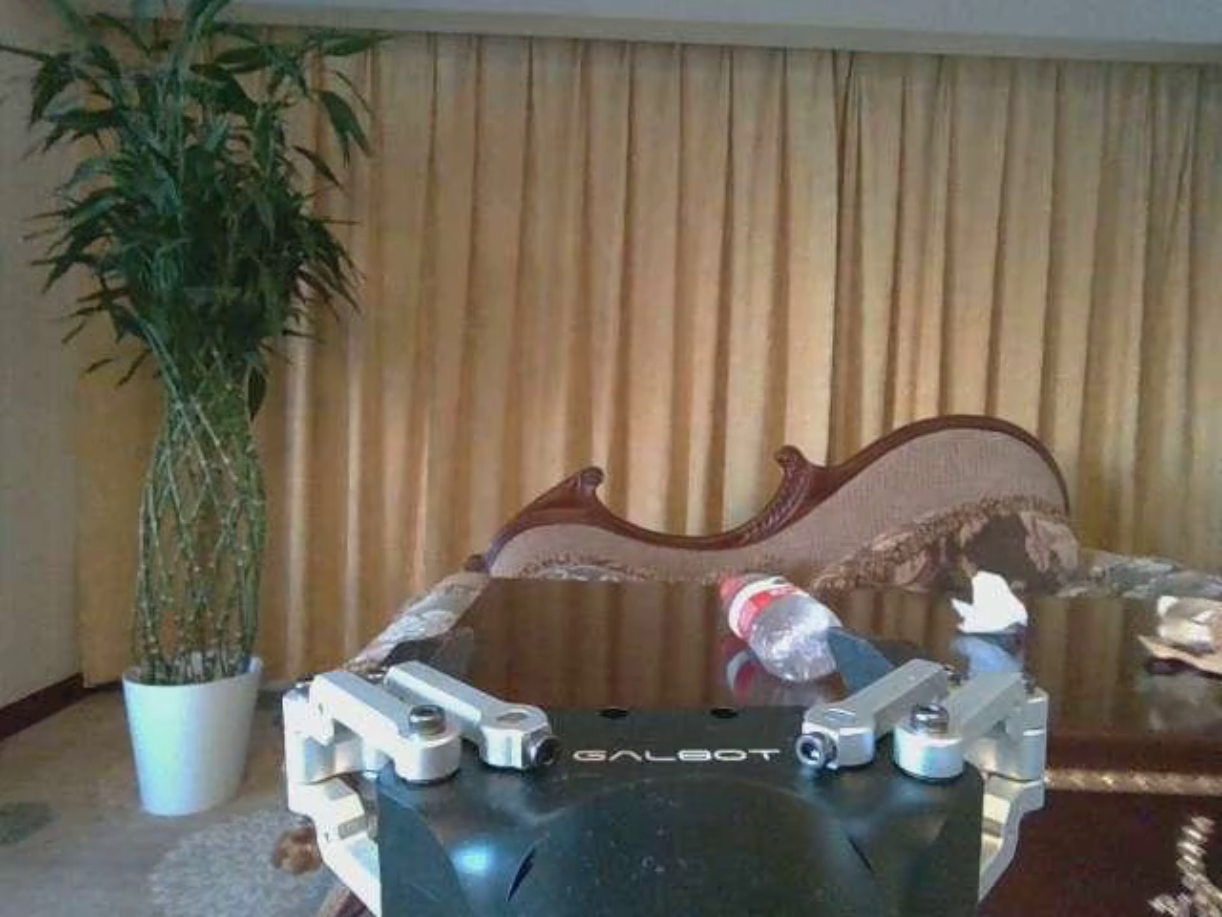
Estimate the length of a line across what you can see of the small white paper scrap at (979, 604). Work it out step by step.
Real span ≈ 5.9 cm
Edges: (956, 611), (1013, 595)
Apparent span = √((1013 − 956)² + (611 − 595)²) = 59 px
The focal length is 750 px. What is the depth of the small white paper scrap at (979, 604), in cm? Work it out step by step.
Depth = focal length × real span / apparent span = 750 × 5.9 / 59 = 75.0 cm
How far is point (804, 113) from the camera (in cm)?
260.0
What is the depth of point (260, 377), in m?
2.15
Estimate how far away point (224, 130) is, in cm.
177.9
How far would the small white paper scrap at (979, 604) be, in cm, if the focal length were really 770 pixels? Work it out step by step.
Depth = focal length × real span / apparent span = 770 × 5.9 / 59 = 77.0 cm
